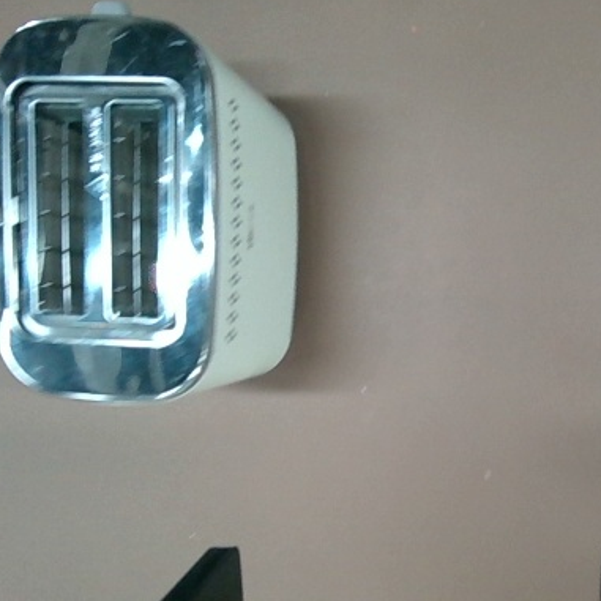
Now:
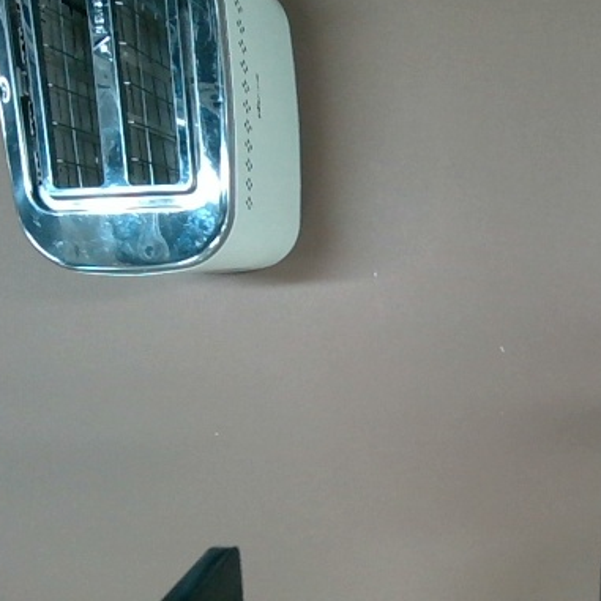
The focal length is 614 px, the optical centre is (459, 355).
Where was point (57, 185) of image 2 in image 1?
[42, 310]
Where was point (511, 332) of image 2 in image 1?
[500, 456]
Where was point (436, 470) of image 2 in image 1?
[415, 591]
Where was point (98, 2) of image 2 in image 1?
[96, 141]
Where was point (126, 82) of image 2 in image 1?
[119, 214]
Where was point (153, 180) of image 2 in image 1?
[139, 308]
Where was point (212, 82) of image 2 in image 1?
[198, 226]
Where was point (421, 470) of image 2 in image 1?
[400, 590]
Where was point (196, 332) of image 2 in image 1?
[183, 432]
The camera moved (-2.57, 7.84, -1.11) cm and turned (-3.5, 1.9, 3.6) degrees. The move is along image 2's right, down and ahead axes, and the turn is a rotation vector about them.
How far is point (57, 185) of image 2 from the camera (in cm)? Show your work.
Match in image 1: (42, 310)
Lens distortion: small
With the camera's turn undone = (42, 310) rotated by (3.5, -1.9, -3.6) degrees = (6, 298)
Parallax in y = 298 − 185 = 113 px
Pixels from centre = 298 − 355 = -57 px
Depth = (focal length × move down − pixels from centre × move ahead) ÷ parallax = (614 × 7.84 − (-57) × (-1.11)) ÷ 113 = (4813.76 − 63.27) ÷ 113 = 4750.49 ÷ 113 = 42.0 cm
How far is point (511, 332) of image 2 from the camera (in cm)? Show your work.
Match in image 1: (500, 456)
Lens distortion: small
With the camera's turn undone = (500, 456) rotated by (3.5, -1.9, -3.6) degrees = (484, 416)
Parallax in y = 416 − 332 = 84 px
Pixels from centre = 416 − 355 = 61 px
Depth = (focal length × move down − pixels from centre × move ahead) ÷ parallax = (614 × 7.84 − 61 × (-1.11)) ÷ 84 = (4813.76 − (-67.71)) ÷ 84 = 4881.47 ÷ 84 = 58.1 cm
